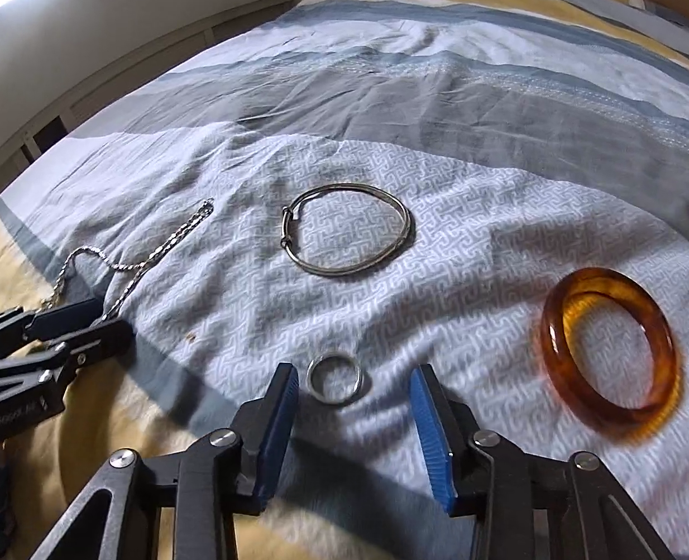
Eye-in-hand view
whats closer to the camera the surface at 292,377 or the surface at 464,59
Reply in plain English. The surface at 292,377 sits closer.
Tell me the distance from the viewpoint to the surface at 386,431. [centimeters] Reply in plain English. Estimated at 10.7 centimetres.
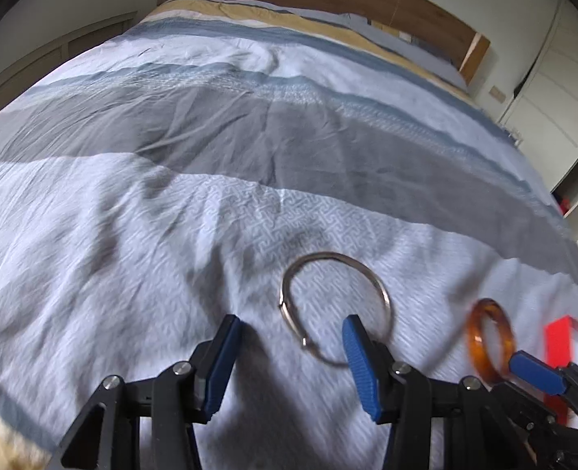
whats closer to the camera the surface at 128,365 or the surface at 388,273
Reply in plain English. The surface at 128,365 sits closer.
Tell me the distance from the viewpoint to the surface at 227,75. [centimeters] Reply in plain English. Estimated at 28.7 centimetres.
